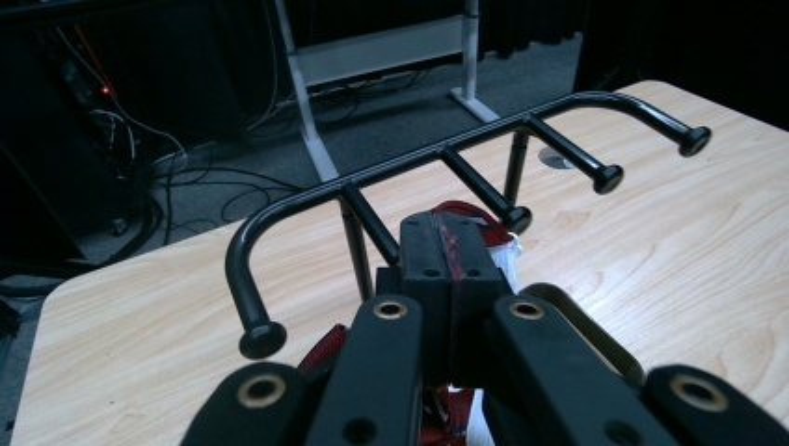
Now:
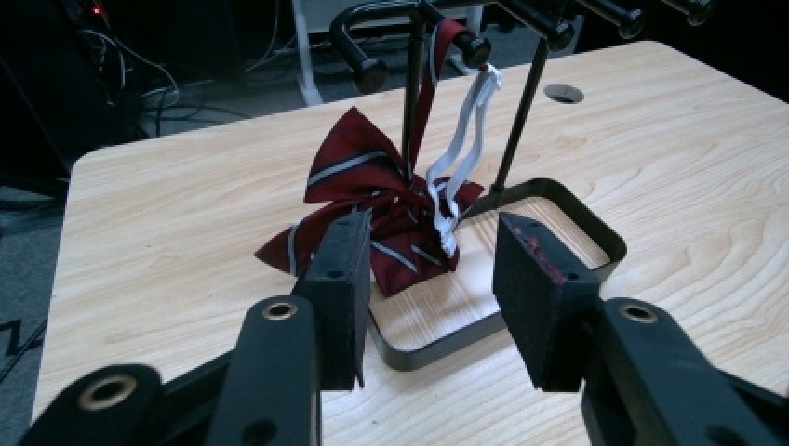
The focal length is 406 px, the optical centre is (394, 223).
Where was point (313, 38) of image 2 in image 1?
[312, 89]
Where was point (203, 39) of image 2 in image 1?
[205, 106]
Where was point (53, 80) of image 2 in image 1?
[63, 165]
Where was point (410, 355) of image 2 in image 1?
out of view
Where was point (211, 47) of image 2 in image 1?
[213, 112]
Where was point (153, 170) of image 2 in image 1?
[125, 300]
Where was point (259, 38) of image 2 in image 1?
[260, 95]
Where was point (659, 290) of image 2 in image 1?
hidden
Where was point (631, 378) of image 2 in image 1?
on the gripper
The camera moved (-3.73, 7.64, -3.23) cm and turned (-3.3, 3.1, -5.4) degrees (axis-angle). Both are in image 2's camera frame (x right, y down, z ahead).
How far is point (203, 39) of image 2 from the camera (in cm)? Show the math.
In image 1: (205, 106)
Lens distortion: small
Corrected for the turn = (205, 106) rotated by (3.3, -3.1, 5.4) degrees = (187, 57)
Parallax in y = 57 - 39 = 18 px
Pixels from centre = 57 - 223 = -166 px
Depth = (focal length * move down - pixels from centre * move ahead) / parallax = (406 * 7.64 - (-166) * (-3.23)) / 18 = (3101.84 - 536.18) / 18 = 2565.66 / 18 = 142.5 cm
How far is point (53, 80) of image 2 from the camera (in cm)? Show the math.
In image 1: (63, 165)
Lens distortion: small
Corrected for the turn = (63, 165) rotated by (3.3, -3.1, 5.4) degrees = (29, 104)
Parallax in x = 29 - 53 = -24 px
Pixels from centre = 29 - 394 = -365 px
Depth = (focal length * move right - pixels from centre * move ahead) / parallax = (406 * (-3.73) - (-365) * (-3.23)) / (-24) = (-1514.38 - 1178.95) / (-24) = -2693.33 / (-24) = 112.2 cm
